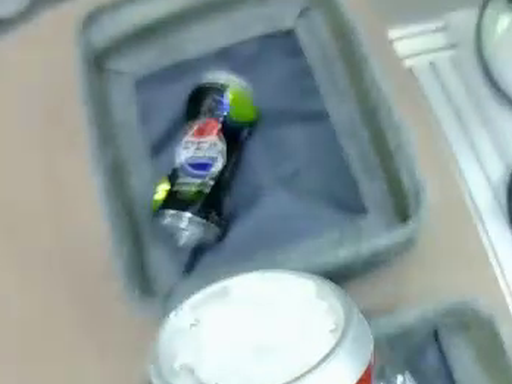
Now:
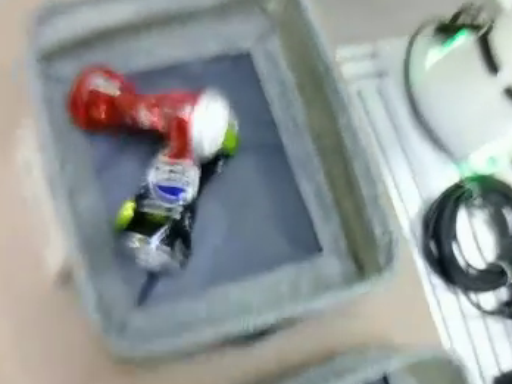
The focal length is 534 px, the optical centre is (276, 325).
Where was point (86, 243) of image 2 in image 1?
[138, 217]
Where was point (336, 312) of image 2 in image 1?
[388, 274]
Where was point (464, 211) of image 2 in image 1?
out of view
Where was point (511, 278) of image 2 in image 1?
out of view
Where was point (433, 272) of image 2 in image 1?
out of view
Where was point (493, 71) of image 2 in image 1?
out of view
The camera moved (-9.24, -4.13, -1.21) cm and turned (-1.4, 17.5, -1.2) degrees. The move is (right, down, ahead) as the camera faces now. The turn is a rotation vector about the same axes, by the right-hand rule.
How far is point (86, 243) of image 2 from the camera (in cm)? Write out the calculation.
Match in image 1: (138, 217)
Lens distortion: too large to triangulate
Depth by eye ≈ 38.7 cm
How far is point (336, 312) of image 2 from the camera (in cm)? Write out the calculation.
Match in image 1: (388, 274)
Lens distortion: small
Corrected for the turn = (388, 274) rotated by (1.4, -17.5, 1.2) degrees = (224, 262)
Shift in x = 224 - 336 = -112 px
Pixels from centre = 224 - 276 = -52 px
Depth = (focal length * move right - pixels from centre * move ahead) / shift = (534 * (-9.24) - (-52) * (-1.21)) / (-112) = (-4934.16 - 62.92) / (-112) = -4997.08 / (-112) = 44.6 cm
